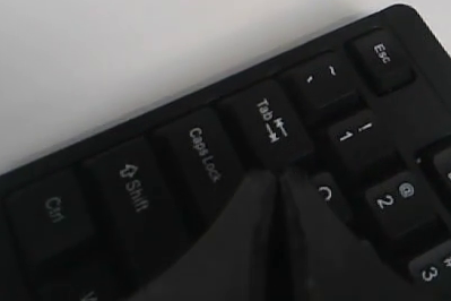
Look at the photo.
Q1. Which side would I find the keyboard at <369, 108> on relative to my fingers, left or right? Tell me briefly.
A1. Going by the photo, right.

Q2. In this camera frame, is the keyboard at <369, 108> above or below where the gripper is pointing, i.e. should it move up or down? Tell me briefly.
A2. Up.

